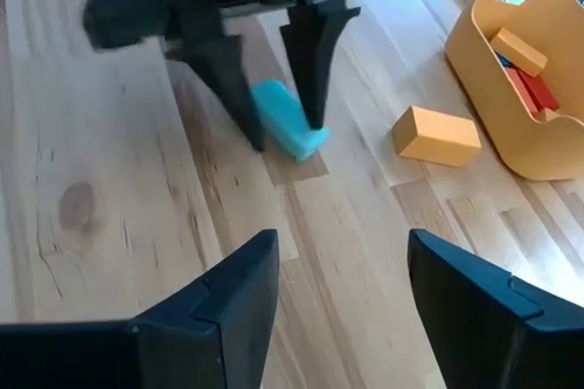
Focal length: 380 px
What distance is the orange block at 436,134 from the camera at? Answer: Approx. 0.285 meters
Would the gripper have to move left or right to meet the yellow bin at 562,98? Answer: Right
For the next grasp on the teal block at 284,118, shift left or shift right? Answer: Left
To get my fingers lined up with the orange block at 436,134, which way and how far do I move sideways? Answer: 0.082 meters right
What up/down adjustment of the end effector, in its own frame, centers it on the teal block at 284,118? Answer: 0.005 meters up
